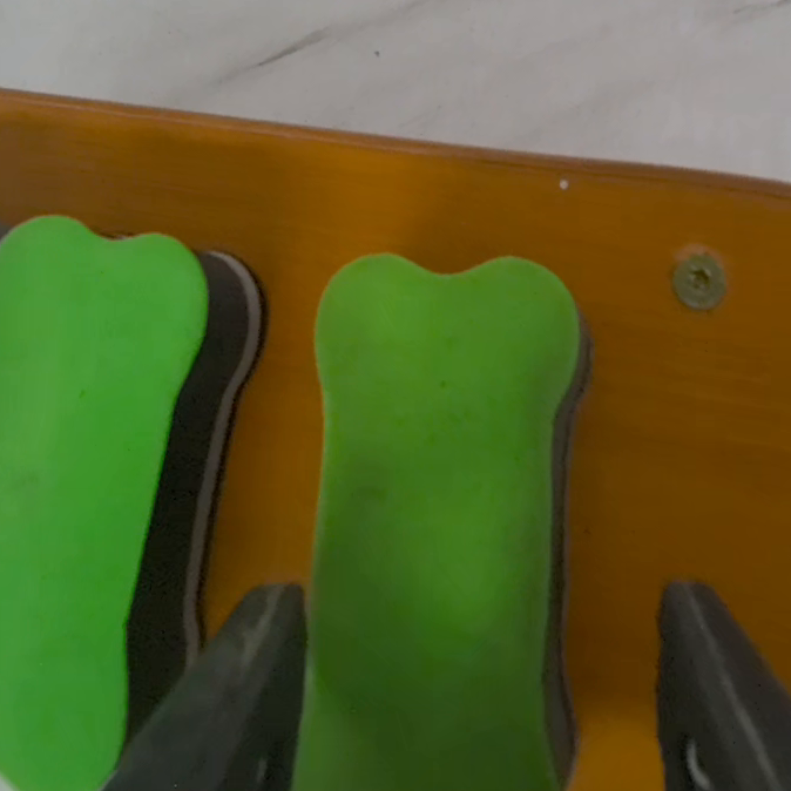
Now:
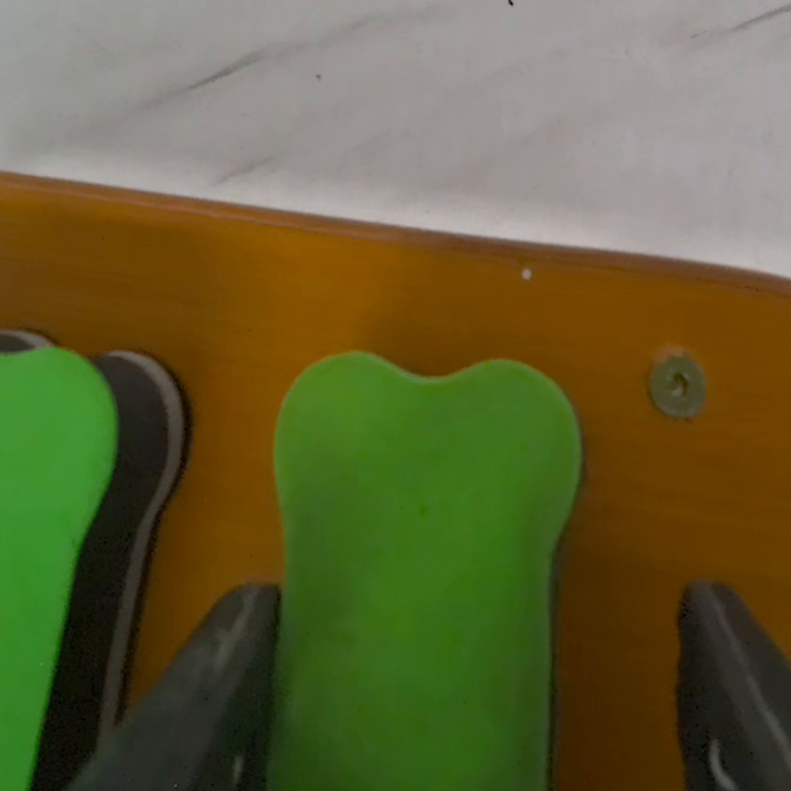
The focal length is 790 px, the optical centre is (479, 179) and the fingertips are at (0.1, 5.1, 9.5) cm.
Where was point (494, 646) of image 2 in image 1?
[505, 497]
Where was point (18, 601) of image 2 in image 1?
[118, 438]
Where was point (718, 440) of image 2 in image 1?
[735, 331]
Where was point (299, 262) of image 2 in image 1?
[360, 176]
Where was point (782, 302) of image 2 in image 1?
out of view
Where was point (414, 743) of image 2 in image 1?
[444, 571]
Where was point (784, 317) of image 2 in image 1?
out of view
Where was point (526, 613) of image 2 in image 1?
[532, 470]
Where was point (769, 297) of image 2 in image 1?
[789, 204]
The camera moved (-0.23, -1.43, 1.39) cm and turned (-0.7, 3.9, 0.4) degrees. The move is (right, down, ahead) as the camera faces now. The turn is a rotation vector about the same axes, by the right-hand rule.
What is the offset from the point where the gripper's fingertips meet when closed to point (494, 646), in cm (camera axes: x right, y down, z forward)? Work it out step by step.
Match in image 1: (505, 497)
Lens distortion: small
Without the rotation = (505, 497) rotated by (0.7, -3.9, -0.4) degrees = (453, 486)
Disparity in y = 486 - 646 = -160 px
Pixels from centre = 486 - 179 = 307 px
Depth = (focal length * move down - pixels from centre * move ahead) / disparity = (790 * (-1.43) - 307 * 1.39) / (-160) = (-1129.7 - 426.73) / (-160) = -1556.43 / (-160) = 9.7 cm
Right of the camera ≈ 0.2 cm
Down from the camera ≈ 5.4 cm
From the fingertips = (right, down, depth) - fingertips = (0.2, 5.4, 9.7) - (0.1, 5.1, 9.5) = (0.1, 0.3, 0.2) cm
Would closing now pinch that exact spot? yes
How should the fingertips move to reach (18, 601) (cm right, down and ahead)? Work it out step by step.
Match in image 1: (118, 438)
Lens distortion: small
Without the rotation = (118, 438) rotated by (0.7, -3.9, -0.4) degrees = (54, 439)
Disparity in y = 439 - 601 = -162 px
Pixels from centre = 439 - 179 = 260 px
Depth = (focal length * move down - pixels from centre * move ahead) / disparity = (790 * (-1.43) - 260 * 1.39) / (-162) = (-1129.7 - 361.4) / (-162) = -1491.1 / (-162) = 9.2 cm
Right of the camera ≈ -5.4 cm
Down from the camera ≈ 4.6 cm
From the fingertips = (right, down, depth) - fingertips = (-5.4, 4.6, 9.2) - (0.1, 5.1, 9.5) = (-5.5, -0.5, -0.3) cm
Would closing now pinch that exact spot? no
